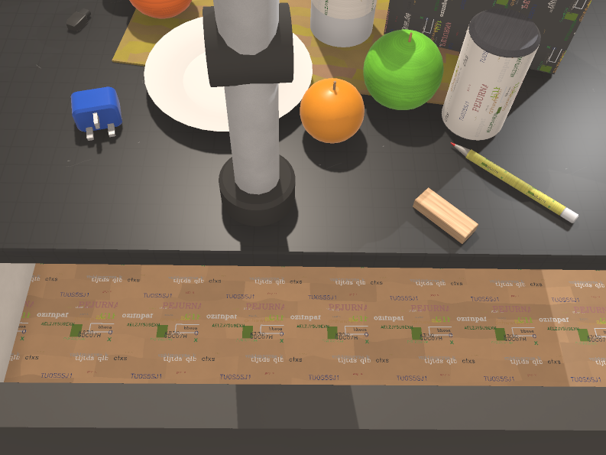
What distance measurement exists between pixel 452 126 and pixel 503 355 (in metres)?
0.847

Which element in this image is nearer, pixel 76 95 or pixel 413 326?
pixel 76 95

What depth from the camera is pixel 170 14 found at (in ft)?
2.311

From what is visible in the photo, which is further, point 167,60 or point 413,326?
point 413,326

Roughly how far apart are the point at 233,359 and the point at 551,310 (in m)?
0.738

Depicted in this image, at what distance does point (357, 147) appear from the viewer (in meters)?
0.632

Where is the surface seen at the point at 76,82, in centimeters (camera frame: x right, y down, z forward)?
(-25.4, -16.1, 67.1)

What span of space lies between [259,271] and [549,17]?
926mm

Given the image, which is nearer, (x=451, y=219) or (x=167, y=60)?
(x=451, y=219)

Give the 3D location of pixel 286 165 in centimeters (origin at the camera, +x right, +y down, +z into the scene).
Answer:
(-1.6, -5.9, 57.2)

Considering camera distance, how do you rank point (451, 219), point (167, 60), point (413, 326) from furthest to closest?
point (413, 326), point (167, 60), point (451, 219)

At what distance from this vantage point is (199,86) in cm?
66.4

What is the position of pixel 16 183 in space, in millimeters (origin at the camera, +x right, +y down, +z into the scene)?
(-284, -44, 595)

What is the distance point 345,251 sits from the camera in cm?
56.4

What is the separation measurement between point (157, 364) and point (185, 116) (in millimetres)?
811

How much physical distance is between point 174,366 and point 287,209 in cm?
83.0

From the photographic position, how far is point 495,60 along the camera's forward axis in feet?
1.780

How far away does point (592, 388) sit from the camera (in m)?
0.281

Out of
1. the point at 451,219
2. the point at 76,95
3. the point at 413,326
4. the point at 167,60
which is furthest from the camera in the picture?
the point at 413,326

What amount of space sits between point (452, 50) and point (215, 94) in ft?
0.936

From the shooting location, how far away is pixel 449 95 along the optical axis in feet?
2.029

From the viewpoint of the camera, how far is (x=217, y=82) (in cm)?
42.6

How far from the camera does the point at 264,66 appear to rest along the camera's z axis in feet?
1.366
